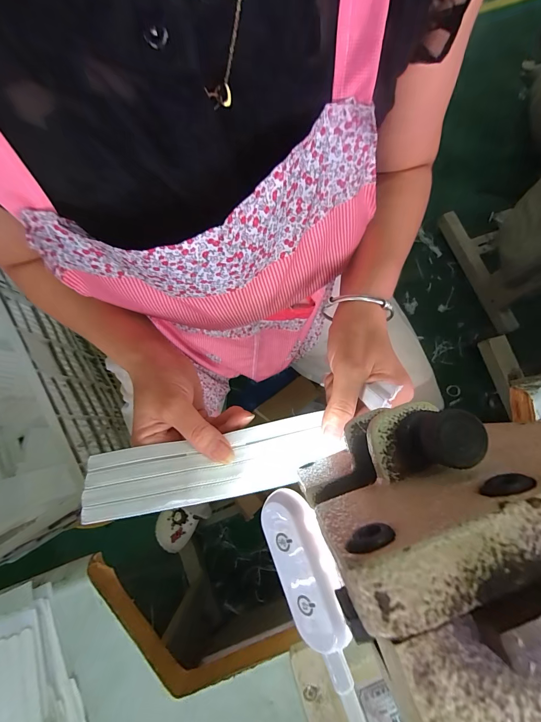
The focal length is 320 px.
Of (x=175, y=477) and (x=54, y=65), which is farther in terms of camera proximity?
(x=175, y=477)

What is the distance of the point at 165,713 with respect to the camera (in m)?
0.339

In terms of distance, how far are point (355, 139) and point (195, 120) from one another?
0.359 ft

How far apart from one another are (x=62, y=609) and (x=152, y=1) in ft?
1.689

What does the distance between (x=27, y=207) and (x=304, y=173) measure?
0.176 meters

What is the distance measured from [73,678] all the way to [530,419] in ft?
1.958

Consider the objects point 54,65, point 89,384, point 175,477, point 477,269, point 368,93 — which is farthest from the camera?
point 477,269

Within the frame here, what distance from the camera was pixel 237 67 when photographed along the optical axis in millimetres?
175

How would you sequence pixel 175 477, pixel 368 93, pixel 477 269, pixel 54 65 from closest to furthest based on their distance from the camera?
pixel 54 65 < pixel 368 93 < pixel 175 477 < pixel 477 269

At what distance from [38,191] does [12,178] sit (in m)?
0.013

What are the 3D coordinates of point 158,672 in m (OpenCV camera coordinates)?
(-0.120, 0.333, 0.342)

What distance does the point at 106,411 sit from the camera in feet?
2.417

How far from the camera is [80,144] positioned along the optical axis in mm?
186

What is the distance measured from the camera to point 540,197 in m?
0.639

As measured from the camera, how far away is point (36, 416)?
31.34 inches

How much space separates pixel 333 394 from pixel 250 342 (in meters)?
0.251

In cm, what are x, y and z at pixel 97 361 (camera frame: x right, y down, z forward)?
(-46.0, 0.2, 84.7)

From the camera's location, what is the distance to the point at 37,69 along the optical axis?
159 millimetres

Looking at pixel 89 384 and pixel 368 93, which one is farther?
pixel 89 384

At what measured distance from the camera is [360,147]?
0.226 m

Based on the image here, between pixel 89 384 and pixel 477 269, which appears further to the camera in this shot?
pixel 477 269

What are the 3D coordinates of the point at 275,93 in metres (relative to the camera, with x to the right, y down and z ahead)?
(0.003, -0.159, 0.189)

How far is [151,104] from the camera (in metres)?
0.173
